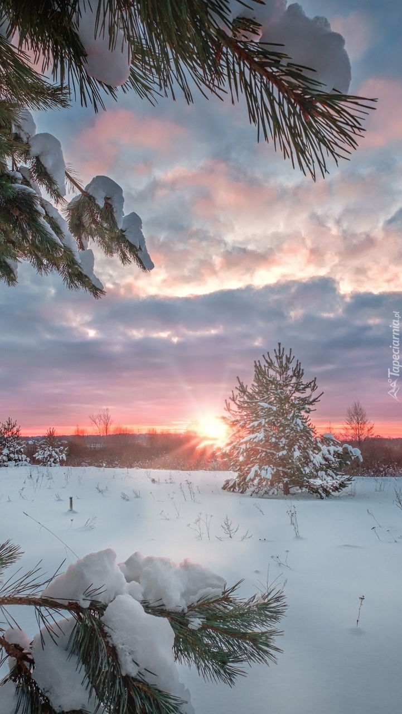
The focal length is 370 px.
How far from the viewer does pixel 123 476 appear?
11.7 metres

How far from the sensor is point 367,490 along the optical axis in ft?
36.6

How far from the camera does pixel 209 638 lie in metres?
1.04

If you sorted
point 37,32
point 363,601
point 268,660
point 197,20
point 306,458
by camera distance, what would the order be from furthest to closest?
point 306,458
point 363,601
point 268,660
point 37,32
point 197,20

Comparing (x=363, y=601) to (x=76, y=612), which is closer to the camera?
(x=76, y=612)

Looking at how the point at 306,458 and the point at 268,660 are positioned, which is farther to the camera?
the point at 306,458

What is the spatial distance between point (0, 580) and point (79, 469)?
12.5m

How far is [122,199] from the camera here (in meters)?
2.81

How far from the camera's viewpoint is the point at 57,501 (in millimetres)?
7738

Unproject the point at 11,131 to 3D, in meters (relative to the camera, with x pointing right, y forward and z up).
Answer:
(-1.18, 2.29, 1.41)

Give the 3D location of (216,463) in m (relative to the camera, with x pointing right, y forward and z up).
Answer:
(0.79, 18.56, -5.40)

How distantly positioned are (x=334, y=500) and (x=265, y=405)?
292 centimetres

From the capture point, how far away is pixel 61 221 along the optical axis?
2547mm

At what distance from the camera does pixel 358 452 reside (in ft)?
35.2

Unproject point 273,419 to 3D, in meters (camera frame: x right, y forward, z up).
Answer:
(2.01, 10.15, -1.73)

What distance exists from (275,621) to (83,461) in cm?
2388

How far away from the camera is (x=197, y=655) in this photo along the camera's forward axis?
1023mm

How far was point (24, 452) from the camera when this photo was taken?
68.1 feet

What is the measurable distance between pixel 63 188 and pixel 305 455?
887cm

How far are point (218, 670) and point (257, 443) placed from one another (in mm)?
9266

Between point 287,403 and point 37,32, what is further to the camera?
point 287,403

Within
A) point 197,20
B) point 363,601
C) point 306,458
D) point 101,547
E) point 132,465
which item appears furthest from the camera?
point 132,465

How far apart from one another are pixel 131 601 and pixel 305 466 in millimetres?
9536
